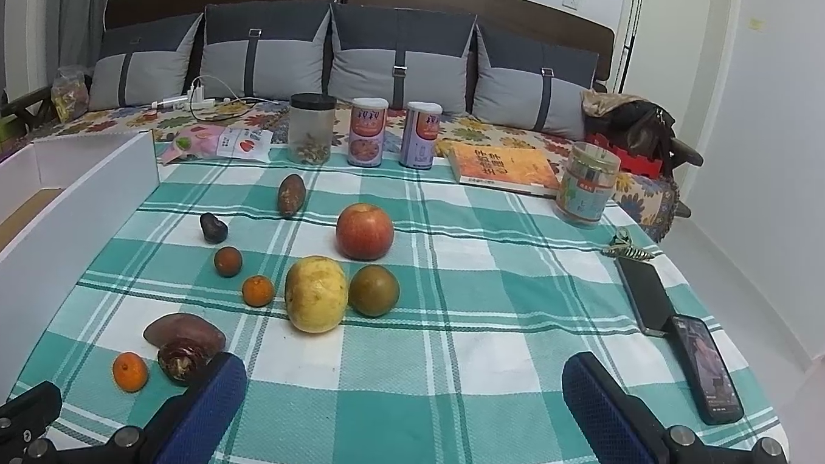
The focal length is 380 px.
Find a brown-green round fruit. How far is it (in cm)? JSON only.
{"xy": [374, 288], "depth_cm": 34.7}
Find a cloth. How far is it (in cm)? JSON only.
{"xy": [408, 463], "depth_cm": 23.9}
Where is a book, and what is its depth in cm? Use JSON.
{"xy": [519, 169], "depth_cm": 69.6}
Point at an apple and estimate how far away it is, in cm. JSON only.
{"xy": [364, 227], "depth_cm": 41.5}
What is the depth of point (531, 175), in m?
0.688
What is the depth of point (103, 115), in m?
1.131
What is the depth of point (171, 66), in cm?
123.7
